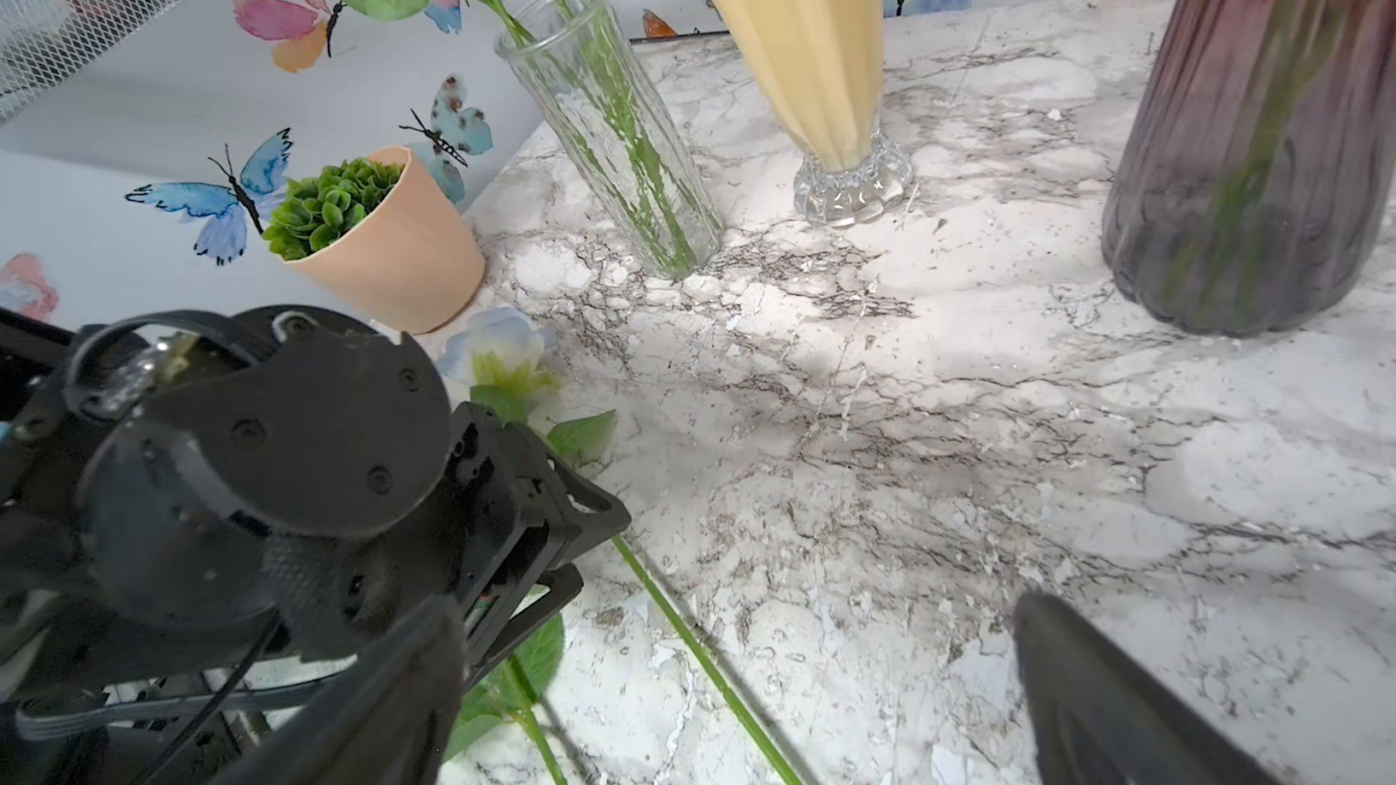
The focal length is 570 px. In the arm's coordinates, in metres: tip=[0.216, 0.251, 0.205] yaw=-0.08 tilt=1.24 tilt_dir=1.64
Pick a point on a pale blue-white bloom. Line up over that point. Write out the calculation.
Pale blue-white bloom: at (494, 348)
Where the gripper would land: (911, 778)
Offset right in the image ≈ -0.235 m
Offset up in the image ≈ 0.226 m
Image right, in the arm's axes = (cos(yaw), sin(yaw)) = (cos(-0.08), sin(-0.08)) = (0.997, -0.080)
Image up, in the arm's axes = (-sin(yaw), cos(yaw)) = (0.080, 0.997)
Move = offset right * image right + offset up * image up = -0.235 * (0.997, -0.080) + 0.226 * (0.080, 0.997) = (-0.216, 0.244) m
Goal = tip + move = (0.216, 0.251) + (-0.216, 0.244) = (0.000, 0.495) m
Length of the move = sqrt((-0.216)^2 + 0.244^2) = 0.326 m
Lined up before the move (within 0.02 m)? 0.326 >= 0.02, so no
